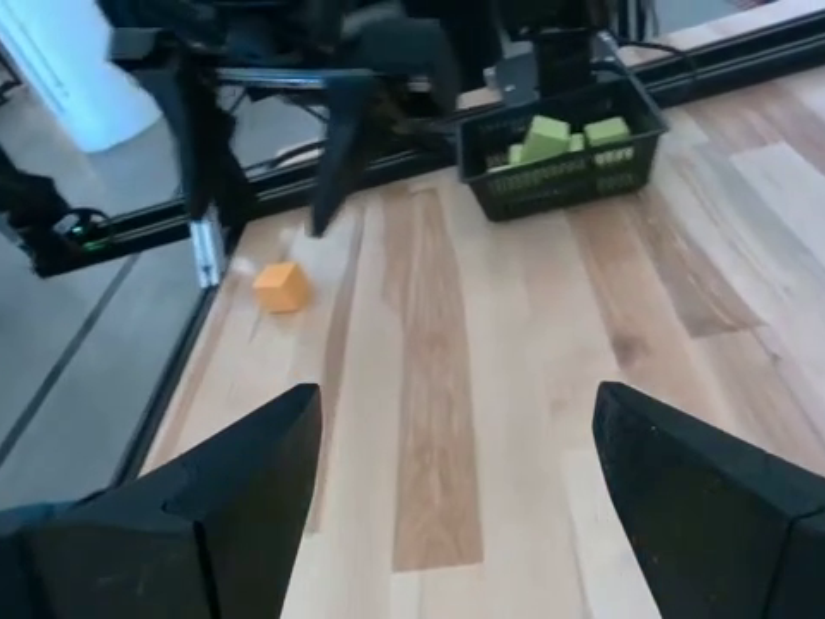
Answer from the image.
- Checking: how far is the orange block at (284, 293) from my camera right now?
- 0.445 m
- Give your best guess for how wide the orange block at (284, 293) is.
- 0.044 m
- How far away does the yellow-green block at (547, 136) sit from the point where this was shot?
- 0.453 m
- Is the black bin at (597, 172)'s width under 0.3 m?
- yes
